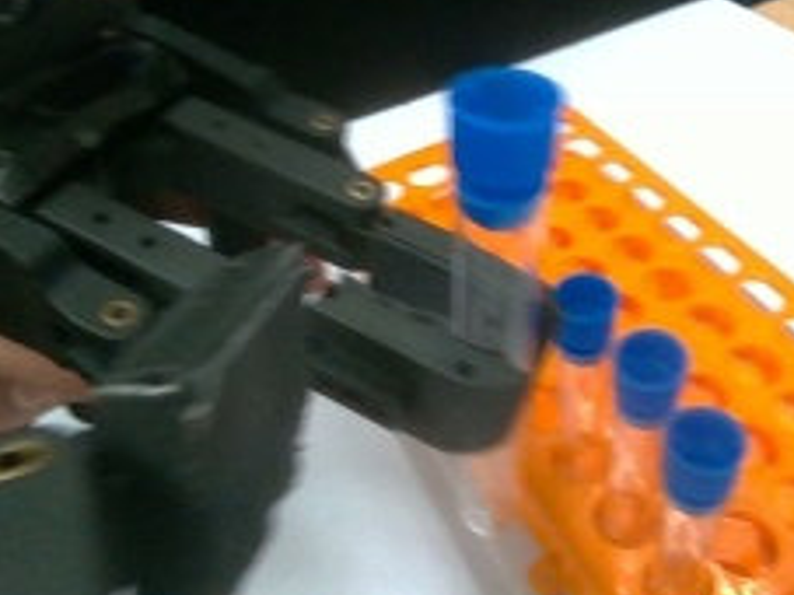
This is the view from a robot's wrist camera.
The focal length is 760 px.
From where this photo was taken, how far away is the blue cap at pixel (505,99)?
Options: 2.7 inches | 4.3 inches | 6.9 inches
4.3 inches

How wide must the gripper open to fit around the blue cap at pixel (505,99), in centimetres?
1.4 centimetres.

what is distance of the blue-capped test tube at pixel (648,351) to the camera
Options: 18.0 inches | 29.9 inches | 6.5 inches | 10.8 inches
6.5 inches

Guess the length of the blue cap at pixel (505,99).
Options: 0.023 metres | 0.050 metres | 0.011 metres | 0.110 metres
0.023 metres

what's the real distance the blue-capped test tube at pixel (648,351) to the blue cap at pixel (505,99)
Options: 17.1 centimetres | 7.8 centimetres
7.8 centimetres

